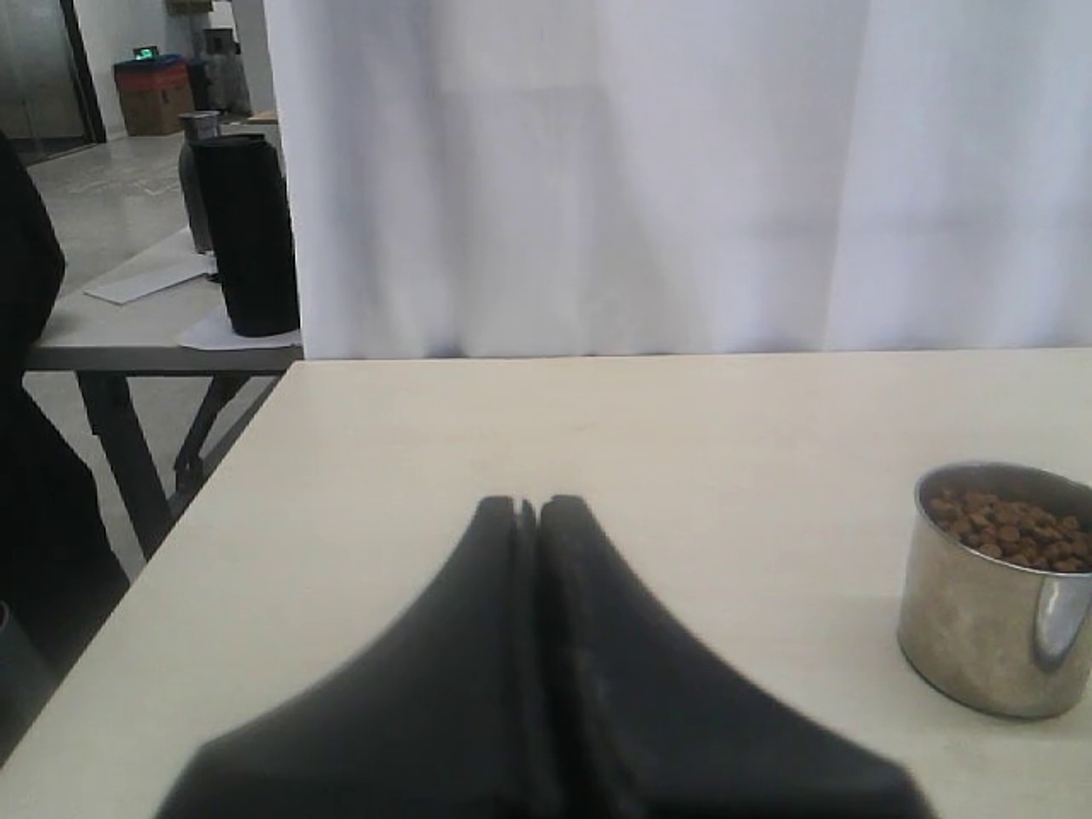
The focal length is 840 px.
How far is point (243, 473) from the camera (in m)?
0.561
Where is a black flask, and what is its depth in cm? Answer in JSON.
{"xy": [251, 232], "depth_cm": 76.7}
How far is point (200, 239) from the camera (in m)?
1.031
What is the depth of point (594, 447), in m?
0.572
